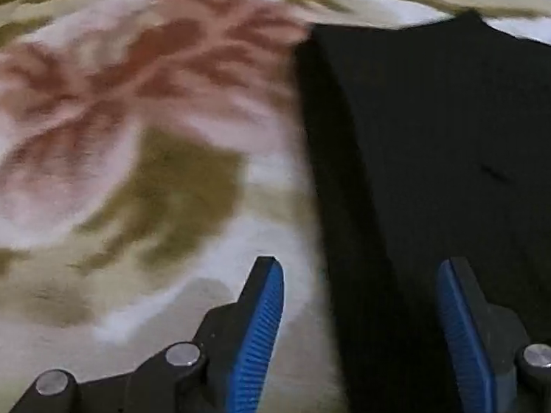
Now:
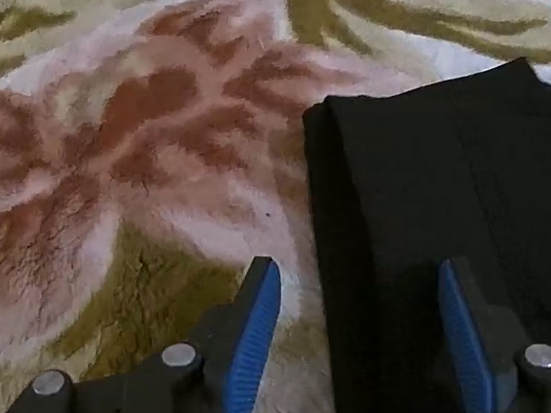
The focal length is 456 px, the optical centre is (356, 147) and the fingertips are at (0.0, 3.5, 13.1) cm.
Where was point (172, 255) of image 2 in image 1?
[186, 145]
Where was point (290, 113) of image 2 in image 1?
[278, 51]
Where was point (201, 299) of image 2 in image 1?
[211, 177]
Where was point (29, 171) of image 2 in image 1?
[57, 103]
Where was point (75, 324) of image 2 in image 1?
[102, 208]
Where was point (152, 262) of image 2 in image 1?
[170, 151]
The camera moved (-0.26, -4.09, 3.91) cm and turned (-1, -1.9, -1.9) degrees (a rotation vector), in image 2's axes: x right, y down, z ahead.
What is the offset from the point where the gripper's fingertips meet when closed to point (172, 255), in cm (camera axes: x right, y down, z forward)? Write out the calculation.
In image 1: (186, 145)
Lens distortion: too large to triangulate
Depth by eye ~ 13.9 cm
Right of the camera ~ -6.1 cm
Down from the camera ~ 3.6 cm
From the fingertips = (right, down, depth) - fingertips = (-6.1, 3.6, 13.9) - (0.0, 3.5, 13.1) = (-6.1, 0.1, 0.8) cm
Would closing now pinch that exact spot? no
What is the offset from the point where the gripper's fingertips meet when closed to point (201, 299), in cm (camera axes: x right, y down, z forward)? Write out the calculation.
In image 1: (211, 177)
Lens distortion: too large to triangulate
Depth by eye ~ 13.2 cm
Right of the camera ~ -4.9 cm
Down from the camera ~ 4.8 cm
From the fingertips = (right, down, depth) - fingertips = (-4.9, 4.8, 13.2) - (0.0, 3.5, 13.1) = (-4.9, 1.3, 0.1) cm
Would closing now pinch that exact spot? maybe
